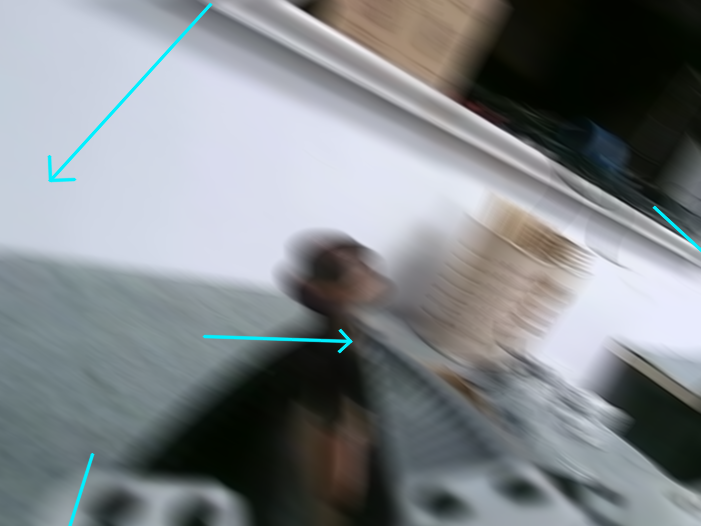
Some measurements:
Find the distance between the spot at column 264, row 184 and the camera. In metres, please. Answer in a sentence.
It's about 0.479 m away.

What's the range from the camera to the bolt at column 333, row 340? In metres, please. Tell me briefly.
0.111 m from the camera.

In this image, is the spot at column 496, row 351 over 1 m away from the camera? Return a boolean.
false

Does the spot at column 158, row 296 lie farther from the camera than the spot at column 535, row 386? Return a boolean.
false

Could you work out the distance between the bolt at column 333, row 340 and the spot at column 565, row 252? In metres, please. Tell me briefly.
~0.584 m

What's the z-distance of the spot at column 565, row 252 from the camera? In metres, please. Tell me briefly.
About 0.625 m from the camera.

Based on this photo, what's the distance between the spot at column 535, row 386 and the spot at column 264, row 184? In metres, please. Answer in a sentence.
The distance is about 0.372 m.

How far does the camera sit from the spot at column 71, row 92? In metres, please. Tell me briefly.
Somewhere near 0.361 m.

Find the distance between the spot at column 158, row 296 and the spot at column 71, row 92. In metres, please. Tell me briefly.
0.167 m

